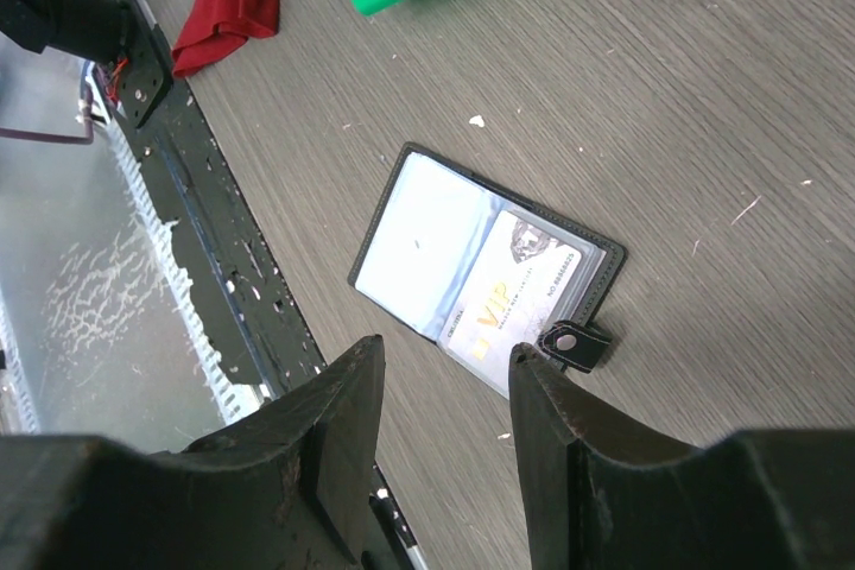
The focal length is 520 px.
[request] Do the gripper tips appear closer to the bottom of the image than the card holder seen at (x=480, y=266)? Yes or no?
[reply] yes
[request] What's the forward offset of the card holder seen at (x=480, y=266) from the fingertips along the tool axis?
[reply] 0.115 metres
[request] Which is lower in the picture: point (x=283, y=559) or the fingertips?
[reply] point (x=283, y=559)
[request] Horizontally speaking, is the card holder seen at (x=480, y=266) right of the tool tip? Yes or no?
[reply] yes
